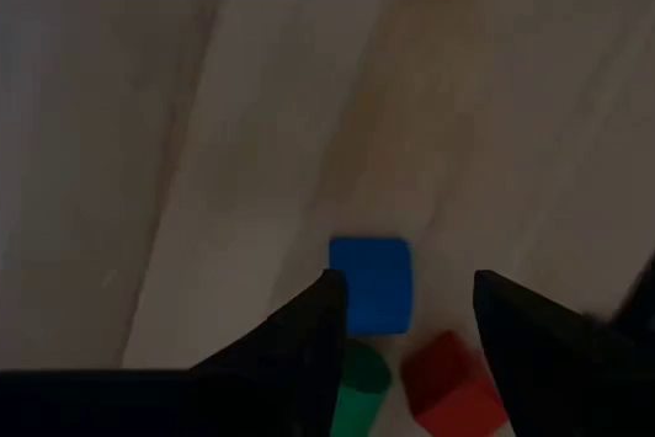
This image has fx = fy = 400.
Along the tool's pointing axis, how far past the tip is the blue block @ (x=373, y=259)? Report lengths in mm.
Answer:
36
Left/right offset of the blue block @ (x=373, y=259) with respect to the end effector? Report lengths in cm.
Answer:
1.2 to the left
